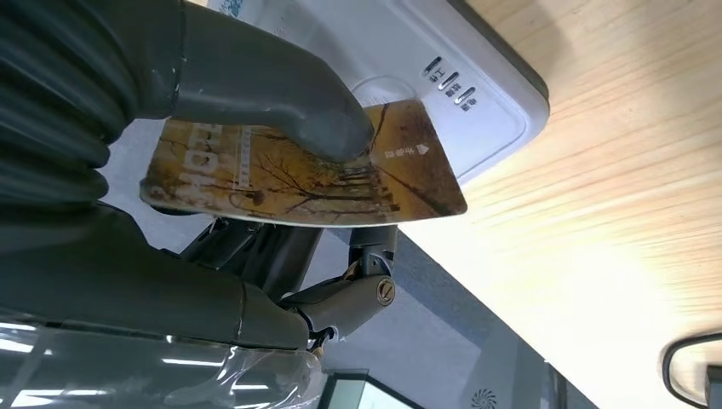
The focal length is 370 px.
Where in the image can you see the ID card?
(299, 175)

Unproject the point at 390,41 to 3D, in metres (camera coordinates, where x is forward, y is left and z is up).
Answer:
(0.119, -0.010, 0.055)

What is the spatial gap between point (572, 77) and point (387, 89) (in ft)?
0.235

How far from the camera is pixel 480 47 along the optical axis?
0.384ft

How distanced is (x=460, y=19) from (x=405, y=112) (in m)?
0.034

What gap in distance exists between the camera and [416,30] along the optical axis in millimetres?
114

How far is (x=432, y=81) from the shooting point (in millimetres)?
124

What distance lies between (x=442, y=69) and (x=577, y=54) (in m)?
0.054

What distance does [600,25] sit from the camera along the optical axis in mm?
123

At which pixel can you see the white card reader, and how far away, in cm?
(477, 95), 12.4 cm

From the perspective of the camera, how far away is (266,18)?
12.5cm

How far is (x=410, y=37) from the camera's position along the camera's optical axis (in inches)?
4.57

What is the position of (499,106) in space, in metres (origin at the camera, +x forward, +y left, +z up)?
(0.125, -0.048, 0.035)

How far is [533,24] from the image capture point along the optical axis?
0.129 m

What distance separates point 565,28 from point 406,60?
0.191 ft

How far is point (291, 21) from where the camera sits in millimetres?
124
